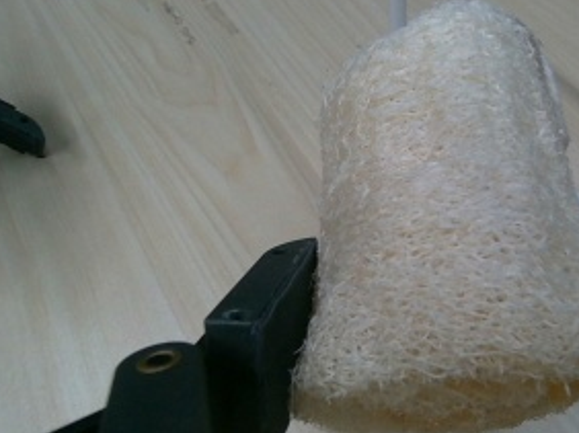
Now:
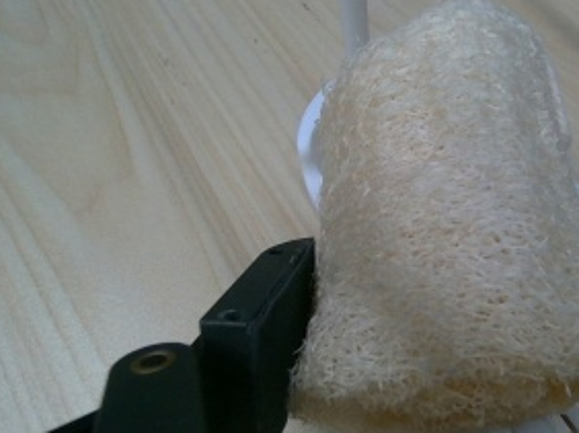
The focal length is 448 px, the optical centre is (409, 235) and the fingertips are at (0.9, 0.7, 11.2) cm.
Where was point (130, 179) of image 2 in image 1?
[256, 154]
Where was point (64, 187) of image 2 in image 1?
[216, 160]
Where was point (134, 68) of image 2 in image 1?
[250, 88]
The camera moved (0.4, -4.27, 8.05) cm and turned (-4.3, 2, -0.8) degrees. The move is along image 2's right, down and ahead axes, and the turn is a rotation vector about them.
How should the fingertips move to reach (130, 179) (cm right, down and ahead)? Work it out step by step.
Same point in image 1: (256, 154)
Lens distortion: small
Without the rotation = (256, 154) rotated by (4.3, -2, 0.8) degrees = (237, 115)
Shift in x = 237 - 130 = 107 px
Pixels from centre = 237 - 409 = -172 px
Depth = (focal length × move right - pixels from centre × move ahead) / shift = (448 × 0.4 - (-172) × 8.05) / 107 = (179.2 - (-1384.6)) / 107 = 1563.8 / 107 = 14.6 cm
Right of the camera = (x - centre x) × depth / focal length = (130 - 409) × 14.6 / 448 = -9.1 cm
Down from the camera = (y - centre y) × depth / focal length = (179 - 235) × 14.6 / 448 = -1.8 cm
Offset = (right, down, depth) - fingertips = (-9.1, -1.8, 14.6) - (0.9, 0.7, 11.2) = (-10.0, -2.5, 3.4) cm
Between the fingers? no
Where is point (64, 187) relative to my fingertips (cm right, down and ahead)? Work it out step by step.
Same point in image 1: (216, 160)
Lens distortion: small
Without the rotation = (216, 160) rotated by (4.3, -2, 0.8) degrees = (195, 121)
Shift in x = 195 - 64 = 131 px
Pixels from centre = 195 - 409 = -214 px
Depth = (focal length × move right - pixels from centre × move ahead) / shift = (448 × 0.4 - (-214) × 8.05) / 131 = (179.2 - (-1722.7)) / 131 = 1901.9 / 131 = 14.5 cm
Right of the camera = (x - centre x) × depth / focal length = (64 - 409) × 14.5 / 448 = -11.2 cm
Down from the camera = (y - centre y) × depth / focal length = (187 - 235) × 14.5 / 448 = -1.6 cm
Offset = (right, down, depth) - fingertips = (-11.2, -1.6, 14.5) - (0.9, 0.7, 11.2) = (-12.1, -2.3, 3.3) cm
Between the fingers? no
